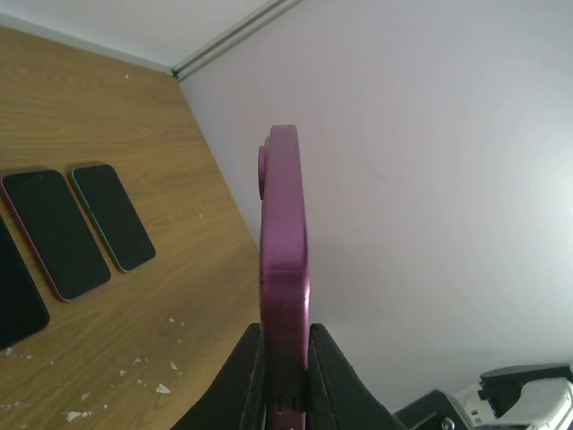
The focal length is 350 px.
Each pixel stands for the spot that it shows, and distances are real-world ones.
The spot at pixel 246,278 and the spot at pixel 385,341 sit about 39 centimetres from each other.
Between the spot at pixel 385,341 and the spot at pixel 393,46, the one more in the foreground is the spot at pixel 393,46.
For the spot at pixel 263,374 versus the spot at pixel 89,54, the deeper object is the spot at pixel 89,54.
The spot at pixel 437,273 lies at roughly 79 centimetres from the camera.
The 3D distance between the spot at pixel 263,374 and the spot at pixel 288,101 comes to 78 centimetres.
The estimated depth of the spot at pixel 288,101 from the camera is 79 centimetres.
